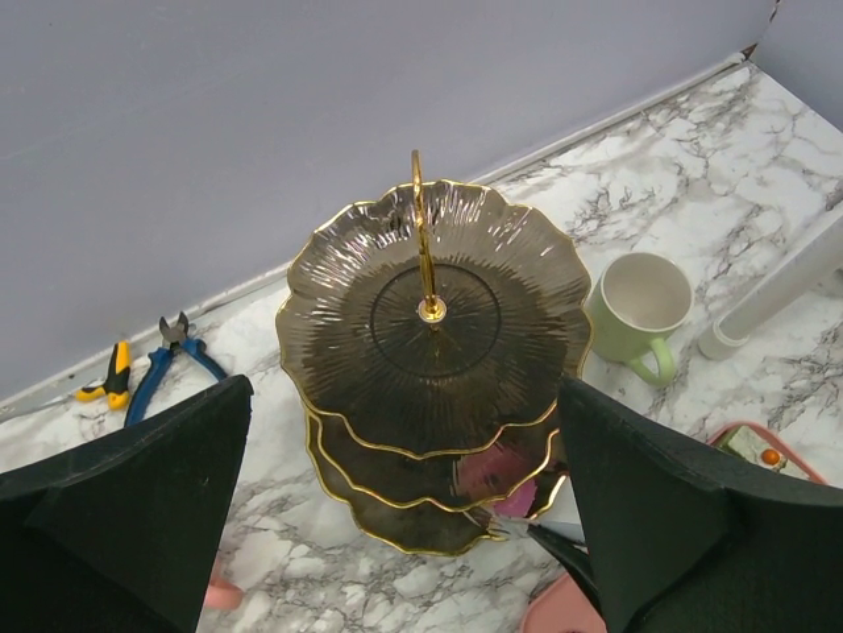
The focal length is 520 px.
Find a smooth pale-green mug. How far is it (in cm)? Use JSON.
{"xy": [639, 303], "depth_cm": 50.5}
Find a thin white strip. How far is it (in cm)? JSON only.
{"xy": [50, 392], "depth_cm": 54.5}
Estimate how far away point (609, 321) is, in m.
0.46
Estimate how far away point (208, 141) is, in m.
0.44
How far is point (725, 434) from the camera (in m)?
0.48
